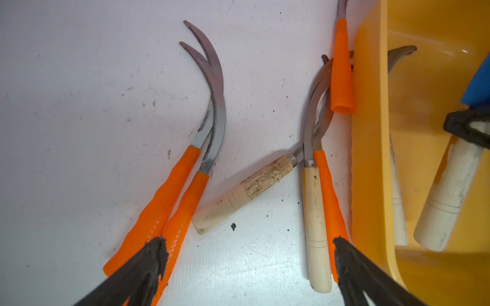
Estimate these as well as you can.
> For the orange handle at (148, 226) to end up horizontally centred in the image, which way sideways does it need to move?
right
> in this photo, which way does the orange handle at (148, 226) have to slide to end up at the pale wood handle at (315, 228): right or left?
right
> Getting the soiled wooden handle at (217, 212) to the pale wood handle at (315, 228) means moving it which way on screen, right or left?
right
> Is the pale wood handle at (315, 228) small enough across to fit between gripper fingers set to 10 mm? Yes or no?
No
